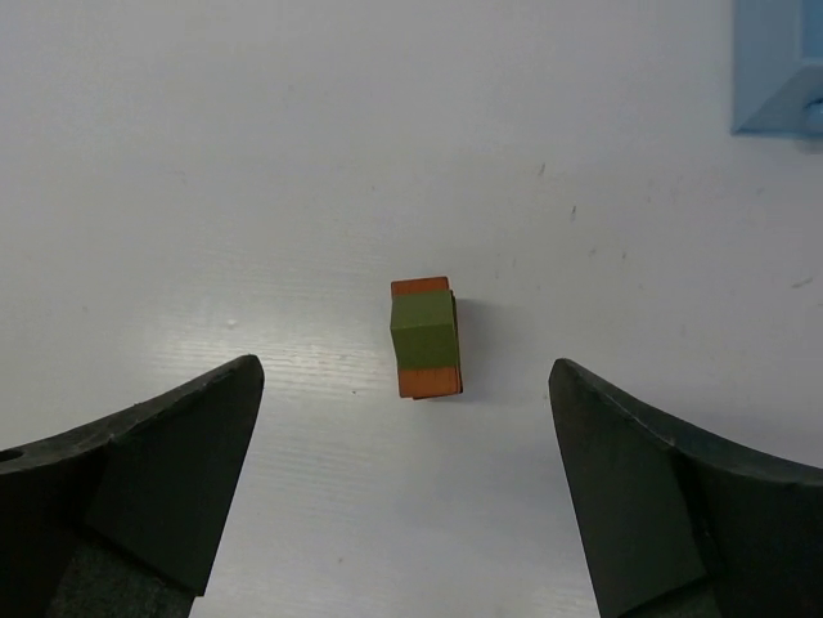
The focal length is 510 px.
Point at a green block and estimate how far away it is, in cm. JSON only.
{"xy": [425, 328], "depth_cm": 24.0}
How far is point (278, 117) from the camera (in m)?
0.364
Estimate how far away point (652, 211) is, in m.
0.331
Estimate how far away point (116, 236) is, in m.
0.358
